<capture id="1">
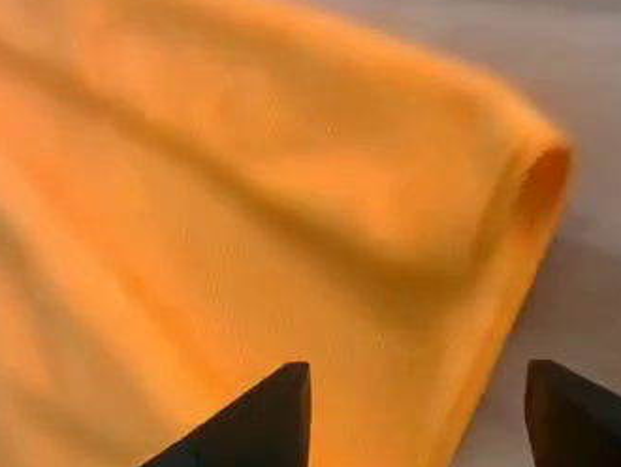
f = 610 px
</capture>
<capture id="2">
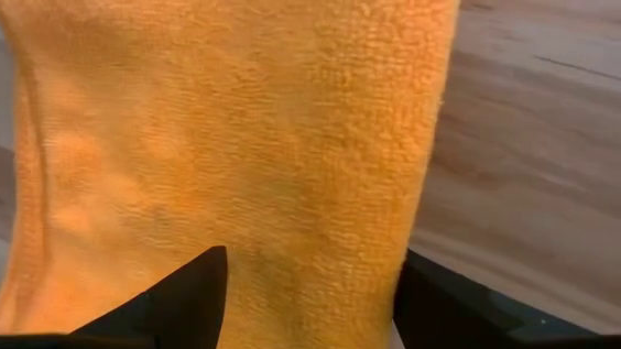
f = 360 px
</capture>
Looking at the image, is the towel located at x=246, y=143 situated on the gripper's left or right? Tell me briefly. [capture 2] The answer is left.
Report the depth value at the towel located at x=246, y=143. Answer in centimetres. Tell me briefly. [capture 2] Roughly 11.1cm from the viewpoint.
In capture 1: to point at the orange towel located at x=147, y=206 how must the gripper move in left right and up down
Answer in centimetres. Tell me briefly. Translate 8.7cm left and 0.6cm up.
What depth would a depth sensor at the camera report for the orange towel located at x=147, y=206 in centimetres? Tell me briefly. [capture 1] It's 21.2cm away.
